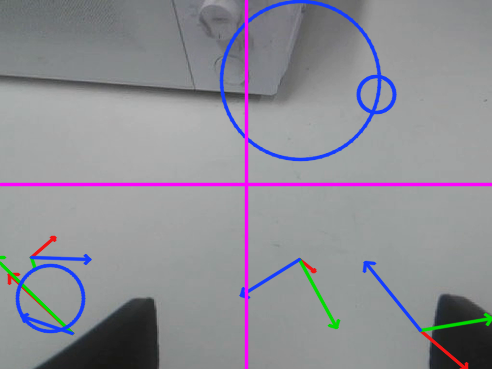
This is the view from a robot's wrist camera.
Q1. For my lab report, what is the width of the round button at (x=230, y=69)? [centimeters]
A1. About 3.5 centimeters

